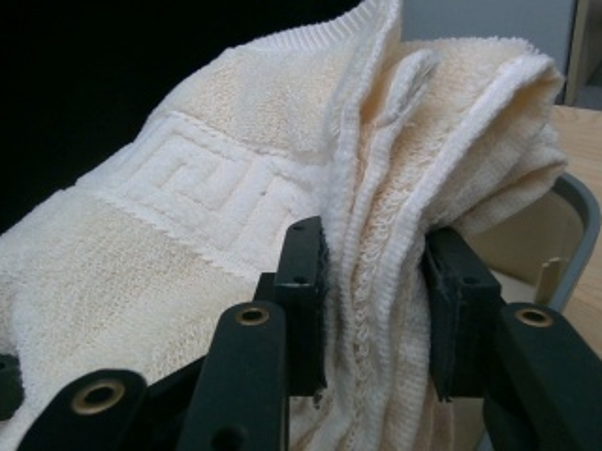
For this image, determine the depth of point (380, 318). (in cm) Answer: 7.7 cm
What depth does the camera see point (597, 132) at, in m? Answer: 0.321 m
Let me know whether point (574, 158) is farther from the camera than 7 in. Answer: yes
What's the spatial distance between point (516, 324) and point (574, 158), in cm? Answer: 31.3 cm
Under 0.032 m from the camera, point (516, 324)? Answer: no
